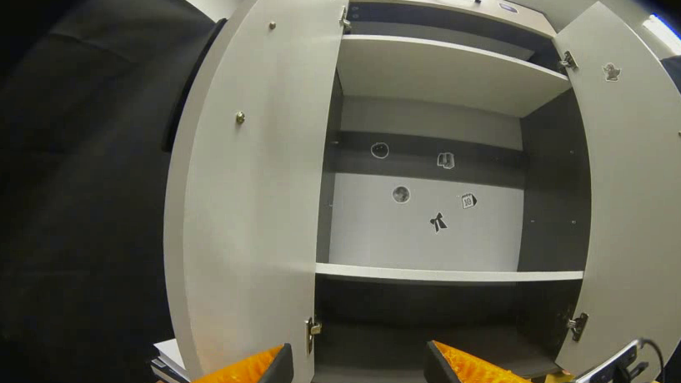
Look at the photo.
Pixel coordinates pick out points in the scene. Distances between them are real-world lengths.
Can you estimate how far the point at column 298, row 334 is from the point at column 561, row 193? Use a full sentence. Answer: Going straight from the point at column 561, row 193 to the point at column 298, row 334 covers 539 mm.
Can you estimate how far the point at column 253, row 206 is from the point at column 167, row 285? Use a full sentence. Answer: Going straight from the point at column 167, row 285 to the point at column 253, row 206 covers 86 mm.
Can you estimate how far the point at column 561, row 275 is from the point at column 466, row 288? Use a full sentence. Answer: Going straight from the point at column 466, row 288 to the point at column 561, row 275 covers 267 mm.
Tell me the distance between the camera and the point at column 466, row 288. Use a full sentence. Answer: The depth of the point at column 466, row 288 is 523 mm.
How much extra distance from the camera does the point at column 561, row 193 have compared with the point at column 167, row 285? Use a full sentence. Answer: Seen from the camera, the point at column 561, row 193 lies further off than the point at column 167, row 285 by about 294 mm.
Can you tell how far the point at column 253, row 206 is from the camera? Use a full sentence. Answer: Measured from the camera, the point at column 253, row 206 is 176 mm away.
So is the point at column 298, row 334 further from the camera than 600 mm, would you say? Answer: No.
